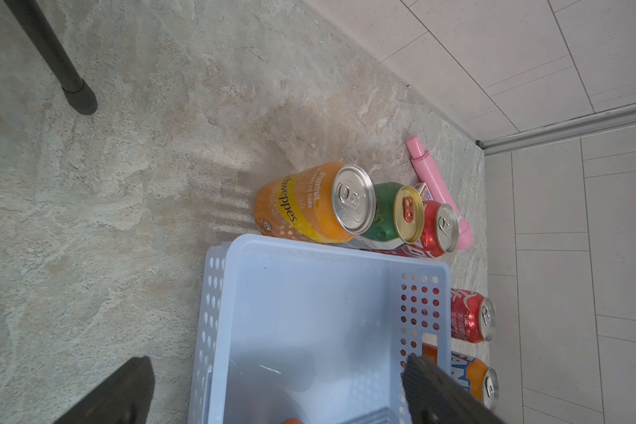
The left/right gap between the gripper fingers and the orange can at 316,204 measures 28mm to the right.
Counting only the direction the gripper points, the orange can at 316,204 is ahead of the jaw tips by 128mm.
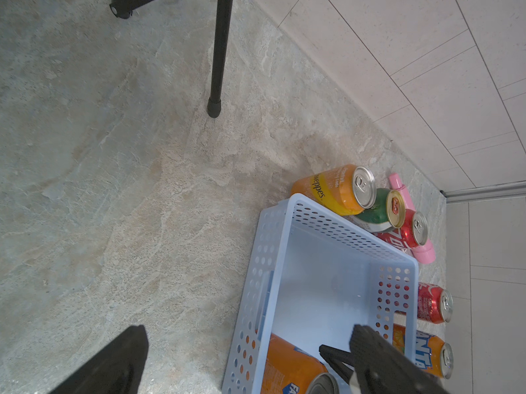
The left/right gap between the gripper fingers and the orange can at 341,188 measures 117mm to the right.
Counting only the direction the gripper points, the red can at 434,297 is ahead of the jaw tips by 216mm.
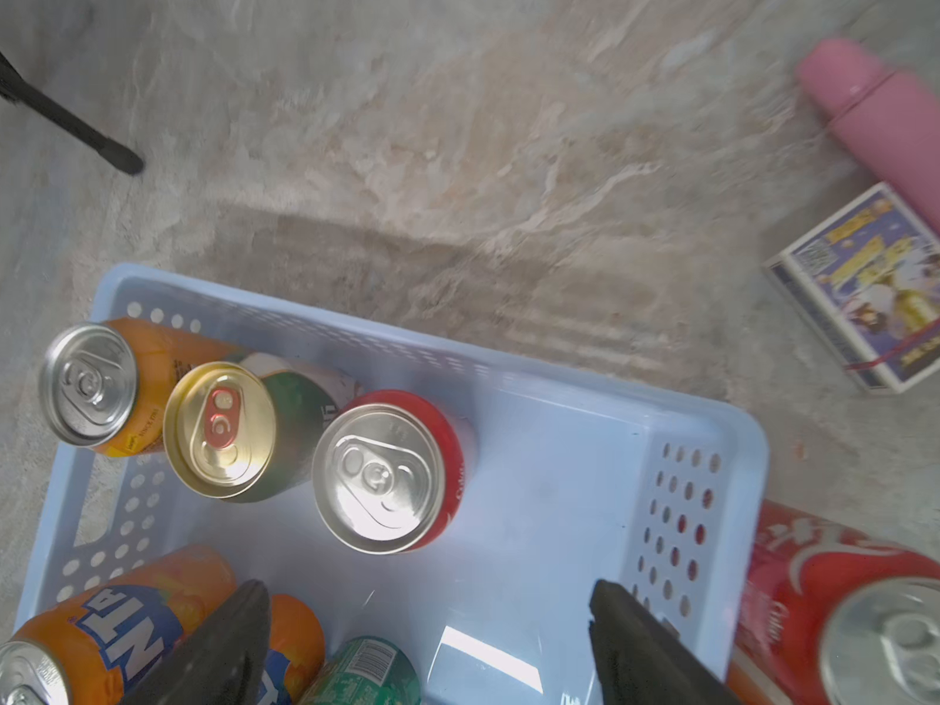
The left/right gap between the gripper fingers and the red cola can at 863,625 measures 137mm to the right.
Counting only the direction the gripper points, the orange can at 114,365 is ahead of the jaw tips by 103mm.
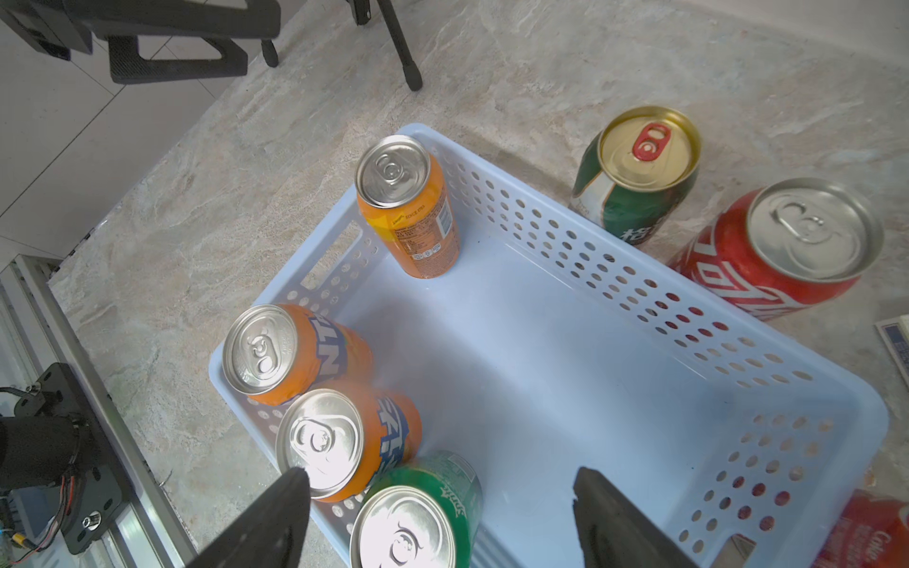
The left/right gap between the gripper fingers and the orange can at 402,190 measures 28mm to the left.
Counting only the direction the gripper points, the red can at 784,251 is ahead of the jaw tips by 92mm.
